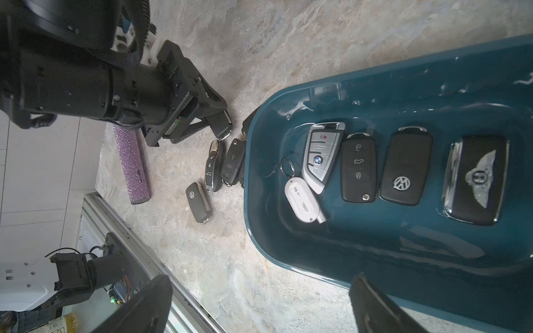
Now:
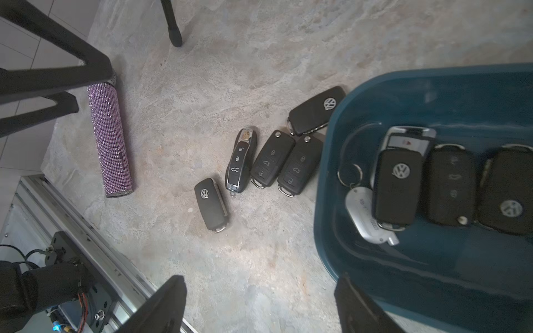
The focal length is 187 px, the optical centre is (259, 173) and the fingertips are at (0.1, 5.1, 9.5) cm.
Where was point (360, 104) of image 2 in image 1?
[274, 114]
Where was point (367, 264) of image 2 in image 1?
[303, 240]
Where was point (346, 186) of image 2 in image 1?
[287, 178]
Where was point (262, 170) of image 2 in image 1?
[227, 172]
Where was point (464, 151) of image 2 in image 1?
[368, 137]
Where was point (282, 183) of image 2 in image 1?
[241, 180]
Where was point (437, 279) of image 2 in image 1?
[355, 248]
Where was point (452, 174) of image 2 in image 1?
[356, 159]
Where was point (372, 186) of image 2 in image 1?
[303, 176]
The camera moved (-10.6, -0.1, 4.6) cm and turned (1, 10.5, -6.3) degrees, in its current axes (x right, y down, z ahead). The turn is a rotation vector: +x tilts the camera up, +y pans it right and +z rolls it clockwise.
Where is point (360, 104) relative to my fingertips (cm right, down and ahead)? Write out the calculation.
Match in image 1: (274, 114)
Lens distortion: small
Without the rotation = (274, 114) rotated by (-1, -10.5, 6.3) degrees = (246, 118)
Disparity in x = 246 - 360 = -114 px
Pixels from centre = 246 - 259 = -13 px
Depth = (focal length * move right - pixels from centre * move ahead) / disparity = (187 * (-10.6) - (-13) * 4.6) / (-114) = (-1982.2 - (-59.8)) / (-114) = -1922.4 / (-114) = 16.9 cm
Right of the camera ≈ 9.2 cm
Down from the camera ≈ -5.8 cm
Offset = (right, down, depth) - fingertips = (9.2, -5.8, 16.9) - (0.1, 5.1, 9.5) = (9.1, -10.9, 7.4) cm
Would closing now pinch that exact spot? no
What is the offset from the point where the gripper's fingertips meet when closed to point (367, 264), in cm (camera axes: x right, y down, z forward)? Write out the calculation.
Match in image 1: (303, 240)
Lens distortion: small
Without the rotation = (303, 240) rotated by (-1, -10.5, 6.3) degrees = (261, 245)
Disparity in x = 261 - 367 = -106 px
Pixels from centre = 261 - 259 = 2 px
Depth = (focal length * move right - pixels from centre * move ahead) / disparity = (187 * (-10.6) - 2 * 4.6) / (-106) = (-1982.2 - 9.2) / (-106) = -1991.4 / (-106) = 18.8 cm
Right of the camera ≈ 10.9 cm
Down from the camera ≈ 8.6 cm
Offset = (right, down, depth) - fingertips = (10.9, 8.6, 18.8) - (0.1, 5.1, 9.5) = (10.8, 3.5, 9.3) cm
Would closing now pinch that exact spot? no
